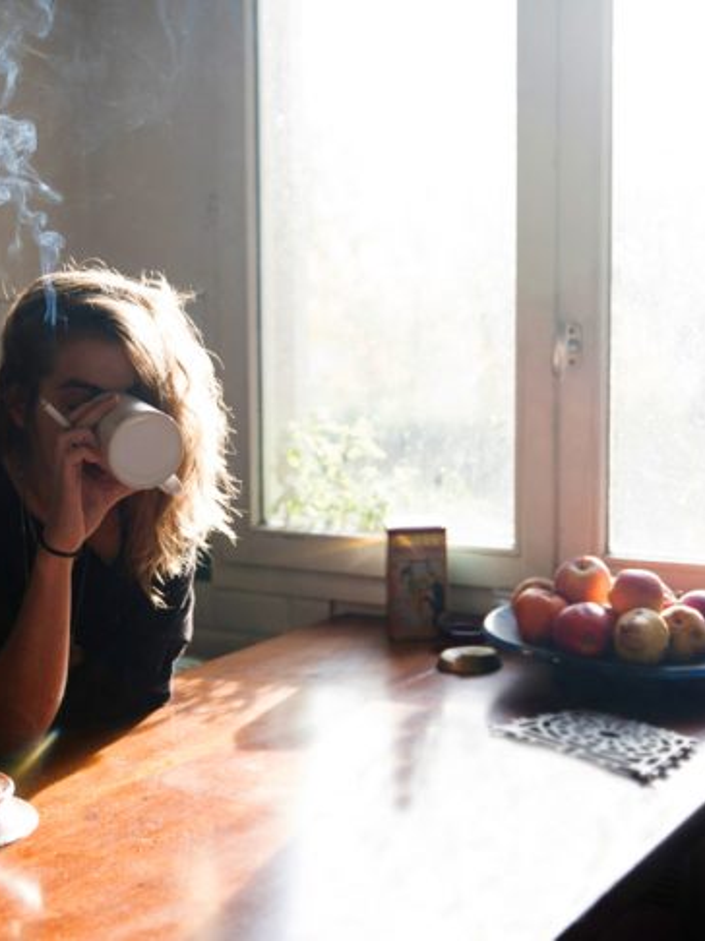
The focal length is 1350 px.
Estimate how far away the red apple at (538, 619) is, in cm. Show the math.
Opposite edges: (537, 586), (537, 645)
Real span ~ 9.1 cm
Span in the image = 645 - 586 = 59 px
Distance from the camera = focal length * real span / span in the image = 1350 * 9.1 / 59 = 208.2 cm
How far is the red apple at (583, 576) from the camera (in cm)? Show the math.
Opposite edges: (553, 579), (613, 579)
Real span ~ 9.5 cm
Span in the image = 613 - 553 = 60 px
Distance from the camera = focal length * real span / span in the image = 1350 * 9.5 / 60 = 213.8 cm
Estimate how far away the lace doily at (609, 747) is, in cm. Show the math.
Opposite edges: (512, 719), (679, 768)
Real span ~ 22.7 cm
Span in the image = sqrt((679 - 512)**2 + (768 - 719)**2) = 174 px
Distance from the camera = focal length * real span / span in the image = 1350 * 22.7 / 174 = 176.1 cm
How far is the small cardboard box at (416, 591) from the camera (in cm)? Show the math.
Opposite edges: (418, 526), (418, 642)
Real span ~ 20.1 cm
Span in the image = 642 - 526 = 116 px
Distance from the camera = focal length * real span / span in the image = 1350 * 20.1 / 116 = 233.9 cm
